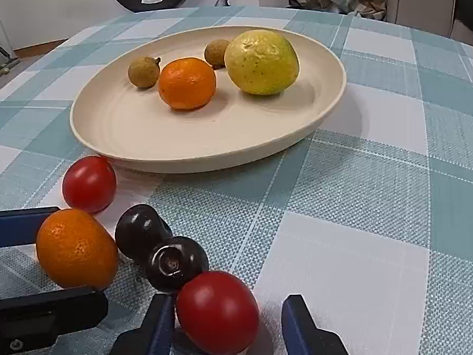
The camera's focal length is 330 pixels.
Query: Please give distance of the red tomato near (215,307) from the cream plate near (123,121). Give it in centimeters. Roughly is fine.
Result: Approx. 17 centimetres.
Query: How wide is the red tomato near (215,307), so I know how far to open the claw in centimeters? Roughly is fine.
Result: Approx. 3 centimetres.
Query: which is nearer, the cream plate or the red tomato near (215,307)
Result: The red tomato.
